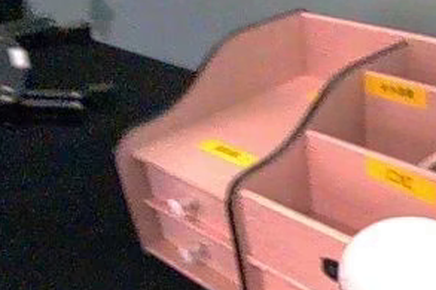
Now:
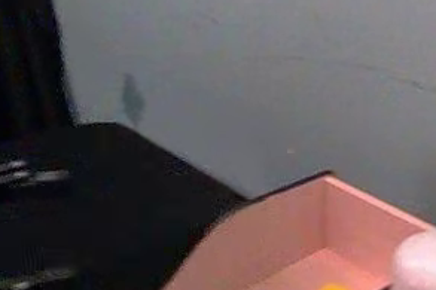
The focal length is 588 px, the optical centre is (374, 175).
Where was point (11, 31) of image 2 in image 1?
out of view
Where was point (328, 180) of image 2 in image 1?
[303, 15]
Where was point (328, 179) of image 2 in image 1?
[302, 14]
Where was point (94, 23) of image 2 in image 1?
out of view
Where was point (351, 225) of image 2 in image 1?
[326, 46]
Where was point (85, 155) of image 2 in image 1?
[66, 62]
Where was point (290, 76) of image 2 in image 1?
out of view
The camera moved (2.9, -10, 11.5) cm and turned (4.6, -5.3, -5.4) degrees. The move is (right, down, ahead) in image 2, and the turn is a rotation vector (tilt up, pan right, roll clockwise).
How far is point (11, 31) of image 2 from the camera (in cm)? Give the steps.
Match in image 1: out of view, so can't triangulate
Depth ≈ 85.1 cm
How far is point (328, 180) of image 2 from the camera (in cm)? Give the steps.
Match in image 1: (303, 15)
Lens distortion: small
Without the rotation = (303, 15) rotated by (-4.6, 5.3, 5.4) degrees = (371, 62)
Parallax in y = 62 − 180 = -118 px
Pixels from centre = 62 − 175 = -113 px
Depth = (focal length × move down − pixels from centre × move ahead) / parallax = (588 × (-10) − (-113) × 11.5) / (-118) = (-5880 − (-1299.5)) / (-118) = -4580.5 / (-118) = 38.8 cm
